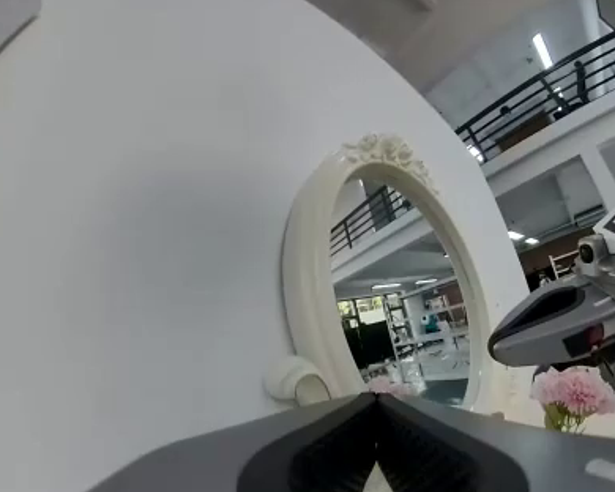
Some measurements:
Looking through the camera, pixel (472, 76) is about 3241 mm away.
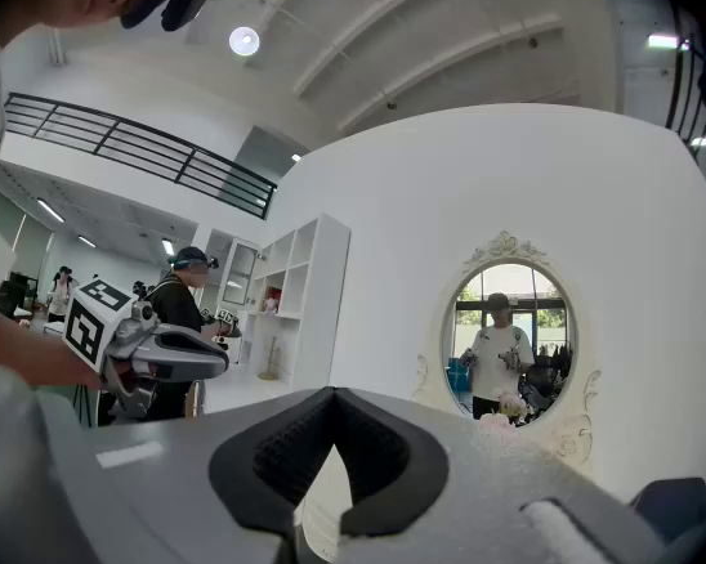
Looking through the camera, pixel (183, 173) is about 2167 mm away.
